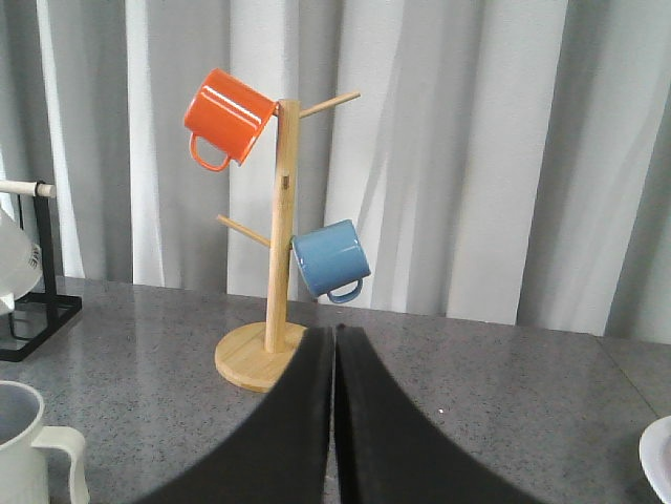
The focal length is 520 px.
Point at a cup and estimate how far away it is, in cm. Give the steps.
Pixel: (329, 254)
Edge pixels: (302, 276), (364, 253)
Apparent size = √((364 − 302)² + (276 − 253)²) = 66 px
True size ≈ 6.8 cm
Depth = focal length × true size / apparent size = 520 × 6.8 / 66 = 53.6 cm
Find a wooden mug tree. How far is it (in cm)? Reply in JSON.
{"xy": [253, 356], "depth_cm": 57.6}
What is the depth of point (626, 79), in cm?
59.8
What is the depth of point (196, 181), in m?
0.720
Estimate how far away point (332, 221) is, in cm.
69.7
